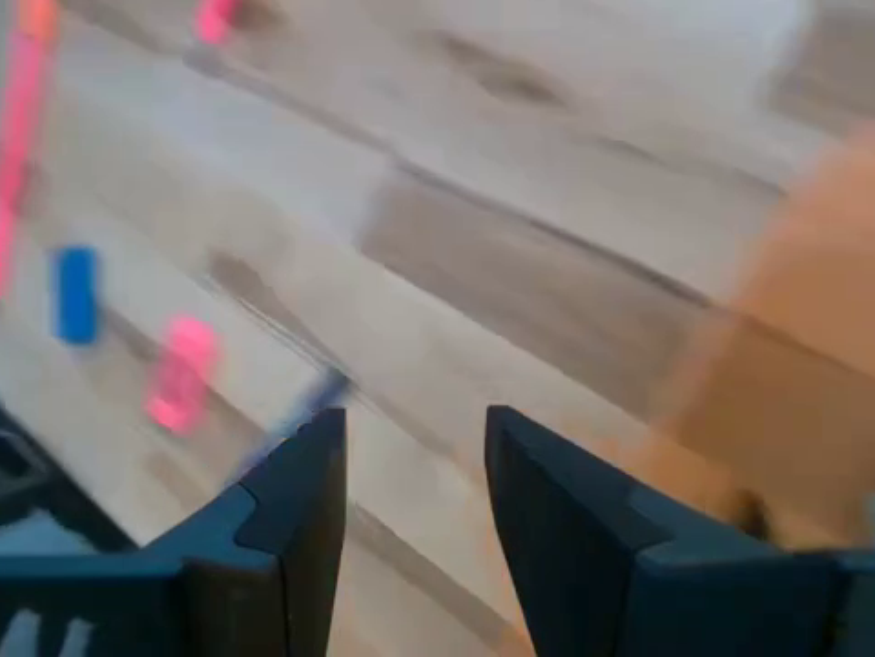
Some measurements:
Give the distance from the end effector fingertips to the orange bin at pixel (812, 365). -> Measured at the fingertips, my distance to the orange bin at pixel (812, 365) is 13.6 centimeters.
